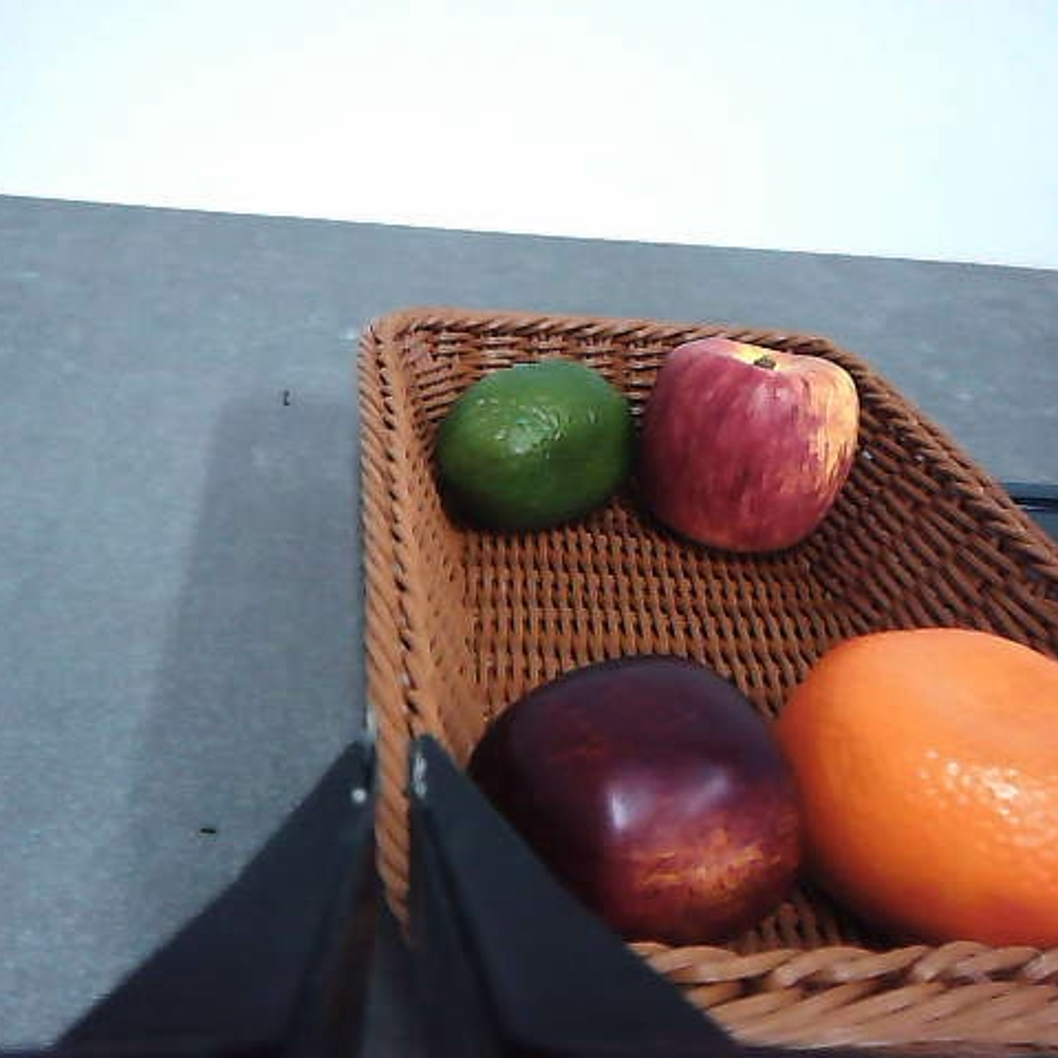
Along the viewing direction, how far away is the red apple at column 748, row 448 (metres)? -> 0.327 m
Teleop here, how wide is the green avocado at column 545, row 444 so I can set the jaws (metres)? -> 0.070 m
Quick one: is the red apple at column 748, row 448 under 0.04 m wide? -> no
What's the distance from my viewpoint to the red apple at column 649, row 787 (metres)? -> 0.192 m
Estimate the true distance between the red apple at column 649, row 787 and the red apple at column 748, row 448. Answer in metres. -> 0.167 m
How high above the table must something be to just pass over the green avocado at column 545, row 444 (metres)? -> 0.068 m
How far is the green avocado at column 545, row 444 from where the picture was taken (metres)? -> 0.334 m
